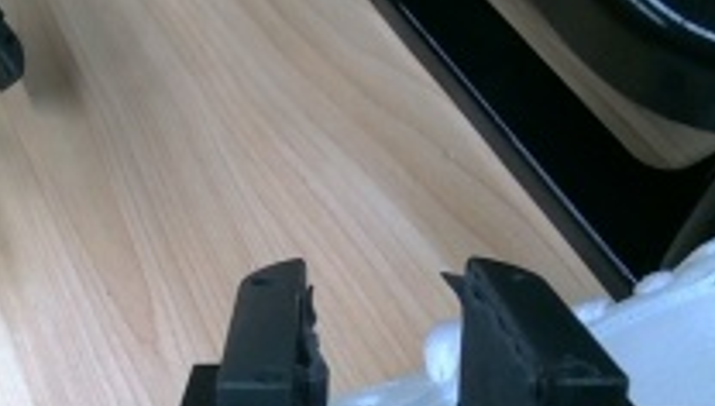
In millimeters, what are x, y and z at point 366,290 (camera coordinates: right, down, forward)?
(2, 27, 226)

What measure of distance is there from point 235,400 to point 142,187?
0.19m

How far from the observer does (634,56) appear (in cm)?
14.4

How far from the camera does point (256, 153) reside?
0.26 metres

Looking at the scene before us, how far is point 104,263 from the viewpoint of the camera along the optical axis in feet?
0.77

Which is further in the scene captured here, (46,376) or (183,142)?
(183,142)

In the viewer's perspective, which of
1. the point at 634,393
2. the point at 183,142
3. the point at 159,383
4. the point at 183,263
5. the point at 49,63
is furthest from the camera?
the point at 49,63

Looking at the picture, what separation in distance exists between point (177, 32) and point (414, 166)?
4.28 inches

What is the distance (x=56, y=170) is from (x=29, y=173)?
1.0 centimetres

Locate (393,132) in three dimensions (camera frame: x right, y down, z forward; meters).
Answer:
(0.012, -0.023, 0.257)

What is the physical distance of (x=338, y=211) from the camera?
0.792 feet

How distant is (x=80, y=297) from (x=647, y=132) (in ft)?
0.62

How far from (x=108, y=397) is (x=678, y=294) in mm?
156

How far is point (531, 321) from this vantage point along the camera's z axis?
0.08 m

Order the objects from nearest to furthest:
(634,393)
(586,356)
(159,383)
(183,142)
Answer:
(586,356) → (634,393) → (159,383) → (183,142)

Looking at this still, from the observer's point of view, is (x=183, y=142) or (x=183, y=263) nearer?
(x=183, y=263)

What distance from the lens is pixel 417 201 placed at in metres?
0.24

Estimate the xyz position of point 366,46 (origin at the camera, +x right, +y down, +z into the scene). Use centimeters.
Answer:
(0.3, -5.6, 27.8)

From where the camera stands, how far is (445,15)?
10.66 inches

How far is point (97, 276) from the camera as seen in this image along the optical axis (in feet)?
0.77

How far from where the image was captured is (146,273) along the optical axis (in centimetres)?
23.3

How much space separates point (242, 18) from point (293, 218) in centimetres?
9.2

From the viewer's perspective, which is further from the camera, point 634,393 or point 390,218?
point 390,218
